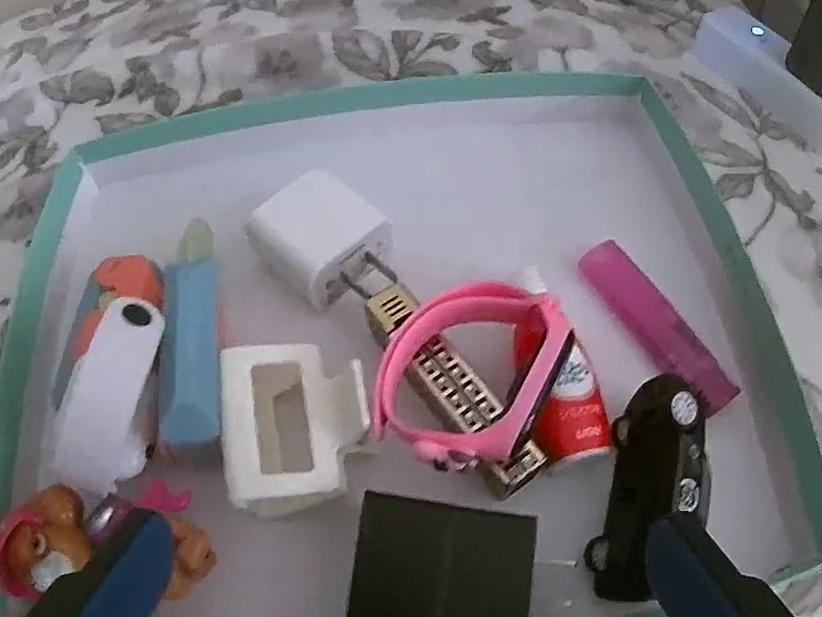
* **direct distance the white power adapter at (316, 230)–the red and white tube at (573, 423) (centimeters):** 11.3
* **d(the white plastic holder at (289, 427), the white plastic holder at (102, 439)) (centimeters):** 5.9
